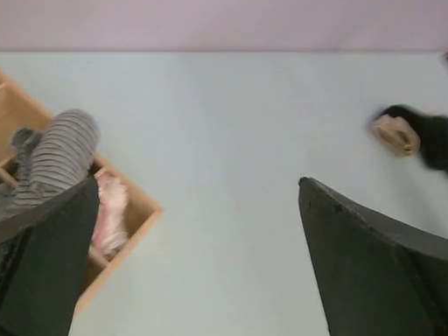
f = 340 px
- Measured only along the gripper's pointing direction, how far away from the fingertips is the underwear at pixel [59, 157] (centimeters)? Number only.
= 11.1
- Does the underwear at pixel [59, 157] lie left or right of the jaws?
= left
